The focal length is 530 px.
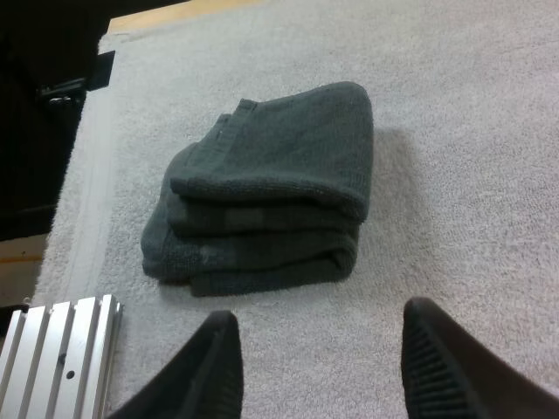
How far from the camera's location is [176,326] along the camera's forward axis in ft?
1.21

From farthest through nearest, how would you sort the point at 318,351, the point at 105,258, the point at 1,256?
the point at 1,256, the point at 105,258, the point at 318,351

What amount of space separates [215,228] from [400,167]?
0.16 meters

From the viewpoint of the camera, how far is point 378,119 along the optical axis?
46.8cm

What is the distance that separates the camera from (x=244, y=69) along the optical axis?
565 millimetres

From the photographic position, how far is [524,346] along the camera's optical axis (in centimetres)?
30.3

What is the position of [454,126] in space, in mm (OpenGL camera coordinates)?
(135, 77, -442)

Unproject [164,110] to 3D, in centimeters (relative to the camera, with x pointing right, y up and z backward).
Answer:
(-12.9, 11.2, -54.7)

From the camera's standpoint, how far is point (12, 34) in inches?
36.01

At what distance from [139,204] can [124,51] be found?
0.873ft

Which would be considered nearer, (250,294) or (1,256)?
(250,294)

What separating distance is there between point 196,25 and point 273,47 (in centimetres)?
12.4

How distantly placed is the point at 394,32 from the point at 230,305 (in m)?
0.34

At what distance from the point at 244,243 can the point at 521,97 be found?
10.39 inches

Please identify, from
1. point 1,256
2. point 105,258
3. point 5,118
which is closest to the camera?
point 105,258

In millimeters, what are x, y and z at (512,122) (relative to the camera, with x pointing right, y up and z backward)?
(177, 77, -430)

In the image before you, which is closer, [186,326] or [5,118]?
[186,326]

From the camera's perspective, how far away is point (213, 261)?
378mm

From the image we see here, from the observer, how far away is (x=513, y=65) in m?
0.48

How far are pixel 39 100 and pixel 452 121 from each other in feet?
1.56

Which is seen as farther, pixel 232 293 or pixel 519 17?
pixel 519 17

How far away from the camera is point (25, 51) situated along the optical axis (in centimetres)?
94.0

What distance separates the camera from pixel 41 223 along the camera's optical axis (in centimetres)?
144.2
